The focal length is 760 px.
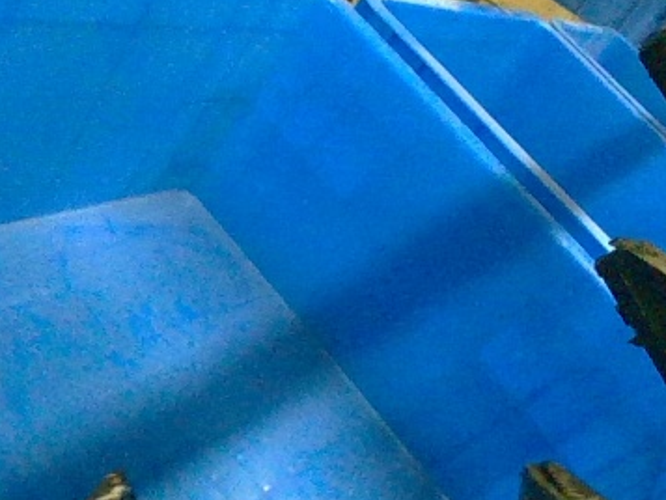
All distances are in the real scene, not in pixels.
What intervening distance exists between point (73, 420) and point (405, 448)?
213 mm

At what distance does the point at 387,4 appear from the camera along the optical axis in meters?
0.497

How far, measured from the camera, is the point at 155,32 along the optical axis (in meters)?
0.338

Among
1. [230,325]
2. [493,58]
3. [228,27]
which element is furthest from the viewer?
[493,58]

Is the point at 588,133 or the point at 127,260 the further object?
the point at 588,133

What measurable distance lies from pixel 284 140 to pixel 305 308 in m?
0.106

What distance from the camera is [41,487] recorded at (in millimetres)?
299

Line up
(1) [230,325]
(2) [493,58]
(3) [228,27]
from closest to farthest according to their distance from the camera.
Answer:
(3) [228,27] < (1) [230,325] < (2) [493,58]

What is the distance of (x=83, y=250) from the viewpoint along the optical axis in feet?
1.317

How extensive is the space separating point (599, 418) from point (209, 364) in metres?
0.210

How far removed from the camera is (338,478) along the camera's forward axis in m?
0.408

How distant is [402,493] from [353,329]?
10.3 centimetres

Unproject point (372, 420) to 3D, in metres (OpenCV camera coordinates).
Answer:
(0.023, 0.105, 0.459)

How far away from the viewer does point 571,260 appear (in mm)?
395

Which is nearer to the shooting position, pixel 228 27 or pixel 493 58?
pixel 228 27

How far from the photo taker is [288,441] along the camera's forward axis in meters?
0.405

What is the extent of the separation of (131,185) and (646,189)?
1.767ft

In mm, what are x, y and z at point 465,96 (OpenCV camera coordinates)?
(76, -90, 458)

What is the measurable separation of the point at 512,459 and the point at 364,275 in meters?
0.136

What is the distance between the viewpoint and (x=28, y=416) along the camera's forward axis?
0.317 metres

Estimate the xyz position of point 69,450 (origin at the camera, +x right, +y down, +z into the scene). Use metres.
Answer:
(-0.118, 0.089, 0.319)

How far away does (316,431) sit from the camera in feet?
1.391

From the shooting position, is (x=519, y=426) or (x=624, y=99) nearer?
(x=519, y=426)
